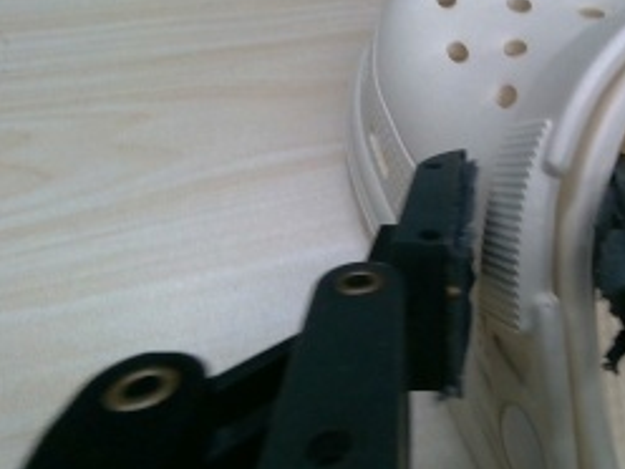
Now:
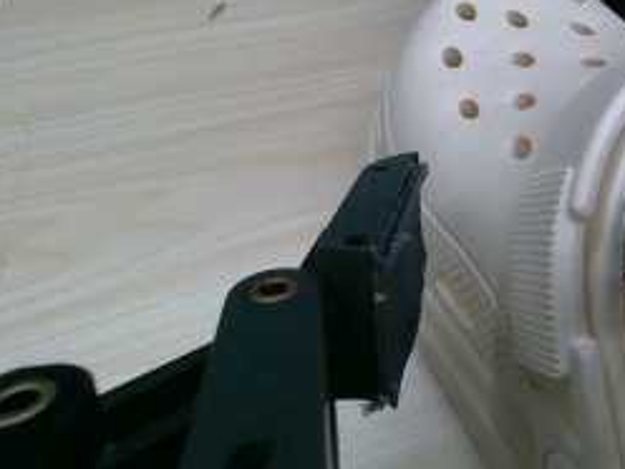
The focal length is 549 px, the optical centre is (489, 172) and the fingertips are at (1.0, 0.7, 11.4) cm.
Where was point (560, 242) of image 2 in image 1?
[533, 197]
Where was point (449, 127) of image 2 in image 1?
[436, 69]
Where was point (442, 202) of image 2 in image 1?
[421, 147]
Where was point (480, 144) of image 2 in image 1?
[465, 90]
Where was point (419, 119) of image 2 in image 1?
[407, 59]
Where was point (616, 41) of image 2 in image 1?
out of view
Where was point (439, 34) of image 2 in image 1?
out of view
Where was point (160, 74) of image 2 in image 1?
out of view
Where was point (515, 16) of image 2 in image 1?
out of view
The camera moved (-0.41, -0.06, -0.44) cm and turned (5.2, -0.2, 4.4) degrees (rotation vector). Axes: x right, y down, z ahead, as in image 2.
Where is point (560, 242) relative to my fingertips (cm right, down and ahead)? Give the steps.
Match in image 1: (533, 197)
Lens distortion: small
Corrected for the turn = (533, 197) rotated by (-5.2, 0.2, -4.4) degrees = (539, 244)
Shift in x = 539 - 560 = -21 px
Pixels from centre = 539 - 489 = 50 px
Depth = (focal length × move right - pixels from centre × move ahead) / shift = (549 × (-0.41) - 50 × (-0.44)) / (-21) = (-225.09 - (-22)) / (-21) = -203.09 / (-21) = 9.7 cm
Right of the camera = (x - centre x) × depth / focal length = (560 - 489) × 9.7 / 549 = 1.3 cm
Down from the camera = (y - centre y) × depth / focal length = (242 - 172) × 9.7 / 549 = 1.2 cm
From the fingertips = (right, down, depth) - fingertips = (1.3, 1.2, 9.7) - (1.0, 0.7, 11.4) = (0.3, 0.5, -1.7) cm
Between the fingers? yes
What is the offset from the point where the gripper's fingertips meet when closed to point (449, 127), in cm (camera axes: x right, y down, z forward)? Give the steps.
Match in image 1: (436, 69)
Lens distortion: small
Corrected for the turn = (436, 69) rotated by (-5.2, 0.2, -4.4) degrees = (433, 124)
Shift in x = 433 - 449 = -16 px
Pixels from centre = 433 - 489 = -56 px
Depth = (focal length × move right - pixels from centre × move ahead) / shift = (549 × (-0.41) - (-56) × (-0.44)) / (-16) = (-225.09 - 24.64) / (-16) = -249.73 / (-16) = 15.6 cm
Right of the camera = (x - centre x) × depth / focal length = (449 - 489) × 15.6 / 549 = -1.1 cm
Down from the camera = (y - centre y) × depth / focal length = (127 - 172) × 15.6 / 549 = -1.3 cm
From the fingertips = (right, down, depth) - fingertips = (-1.1, -1.3, 15.6) - (1.0, 0.7, 11.4) = (-2.1, -2.0, 4.2) cm
Between the fingers? no
